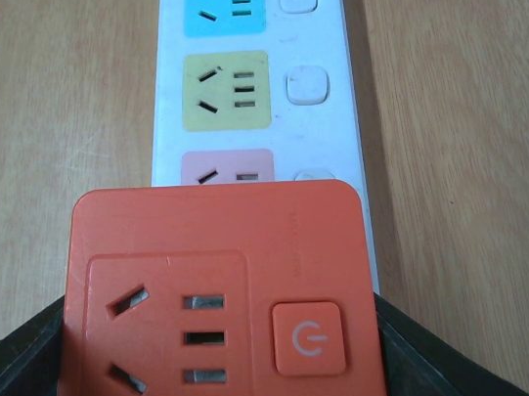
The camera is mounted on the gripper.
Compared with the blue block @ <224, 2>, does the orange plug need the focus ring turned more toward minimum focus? yes
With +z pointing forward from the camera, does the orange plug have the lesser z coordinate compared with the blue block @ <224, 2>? yes
